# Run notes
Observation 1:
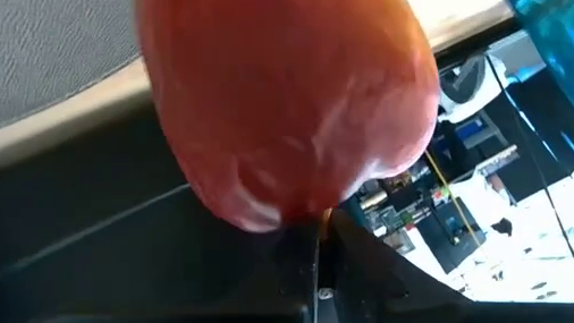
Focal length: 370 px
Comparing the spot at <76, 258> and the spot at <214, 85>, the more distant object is the spot at <76, 258>.
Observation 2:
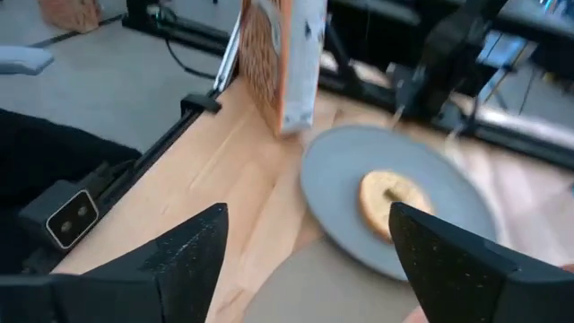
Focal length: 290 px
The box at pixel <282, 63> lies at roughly 0.362 meters from the camera.
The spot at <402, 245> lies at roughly 0.097 meters from the camera.
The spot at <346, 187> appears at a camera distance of 0.391 meters.
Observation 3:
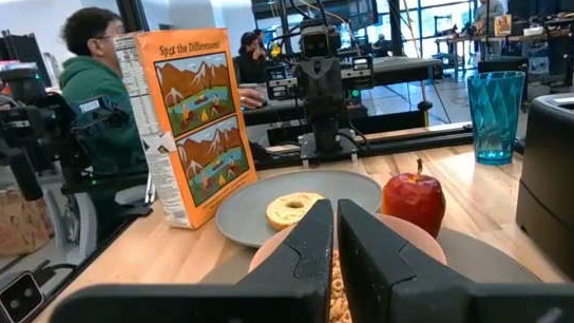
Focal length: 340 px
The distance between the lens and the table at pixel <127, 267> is 0.486 meters.
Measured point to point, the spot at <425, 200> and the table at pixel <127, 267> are 0.404 meters apart.
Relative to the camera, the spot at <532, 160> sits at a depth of 0.380 meters.
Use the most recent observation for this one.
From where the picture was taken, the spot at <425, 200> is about 0.383 meters away.
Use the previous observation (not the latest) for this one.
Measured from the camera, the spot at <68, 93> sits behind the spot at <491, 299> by 1.647 meters.
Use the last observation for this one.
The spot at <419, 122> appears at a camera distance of 1.599 meters.
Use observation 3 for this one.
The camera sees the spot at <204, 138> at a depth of 0.579 meters.
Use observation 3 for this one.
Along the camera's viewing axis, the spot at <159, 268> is 0.470 meters out.
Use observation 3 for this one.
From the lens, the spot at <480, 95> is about 0.597 meters away.
